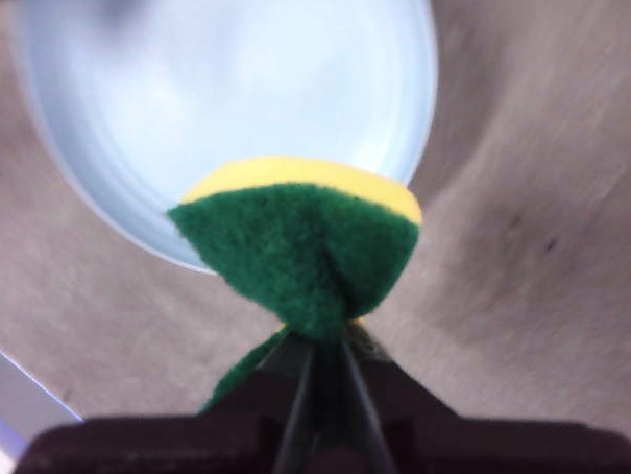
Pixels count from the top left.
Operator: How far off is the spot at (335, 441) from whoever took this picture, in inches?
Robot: 4.4 in
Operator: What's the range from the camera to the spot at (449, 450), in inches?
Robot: 2.1 in
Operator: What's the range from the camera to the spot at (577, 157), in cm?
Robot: 28.4 cm
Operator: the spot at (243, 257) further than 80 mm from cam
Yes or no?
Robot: yes
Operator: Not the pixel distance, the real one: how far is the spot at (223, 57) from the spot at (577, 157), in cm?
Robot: 24.1 cm
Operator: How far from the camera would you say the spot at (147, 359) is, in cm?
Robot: 32.2 cm
